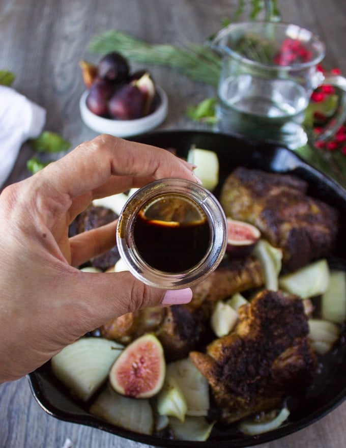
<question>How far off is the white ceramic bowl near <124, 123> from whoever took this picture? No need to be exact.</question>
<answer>About 0.60 m.</answer>
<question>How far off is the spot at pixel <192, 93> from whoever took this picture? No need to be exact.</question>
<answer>About 0.70 m.</answer>
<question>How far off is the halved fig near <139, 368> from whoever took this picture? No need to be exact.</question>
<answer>About 0.42 m.</answer>
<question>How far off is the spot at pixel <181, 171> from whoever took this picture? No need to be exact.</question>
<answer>About 0.39 m.</answer>
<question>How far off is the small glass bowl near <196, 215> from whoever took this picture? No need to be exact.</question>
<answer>About 0.39 m.</answer>
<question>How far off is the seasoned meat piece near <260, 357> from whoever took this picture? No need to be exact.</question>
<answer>About 0.41 m.</answer>
